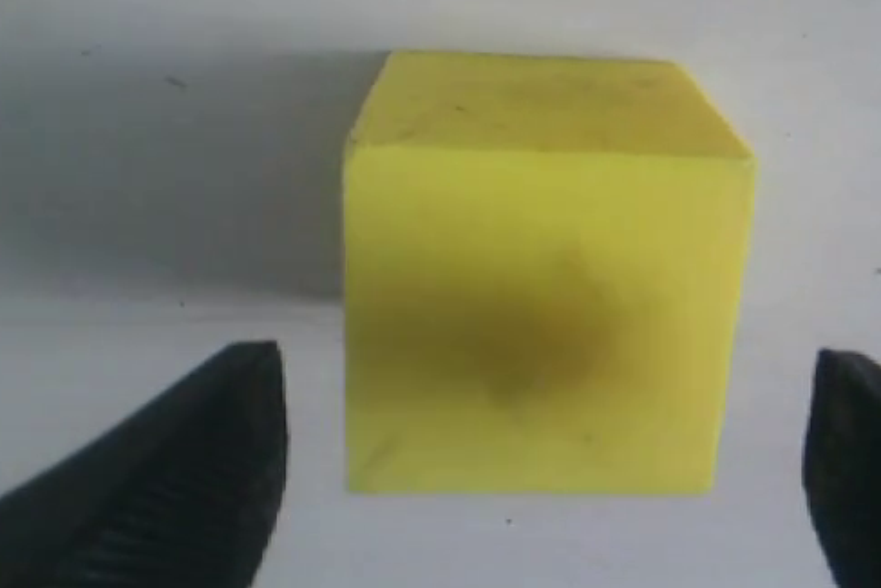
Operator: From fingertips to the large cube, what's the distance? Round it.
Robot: 3 cm.
